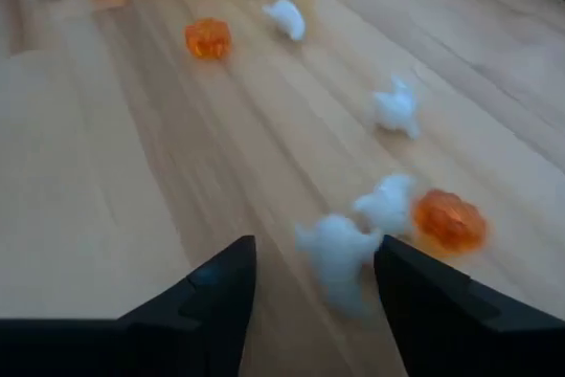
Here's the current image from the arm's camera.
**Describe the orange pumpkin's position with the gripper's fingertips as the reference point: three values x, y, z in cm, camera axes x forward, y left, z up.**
(0.1, -4.4, 0.9)

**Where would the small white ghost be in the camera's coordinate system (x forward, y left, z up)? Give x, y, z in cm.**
(11.3, -1.8, -2.1)

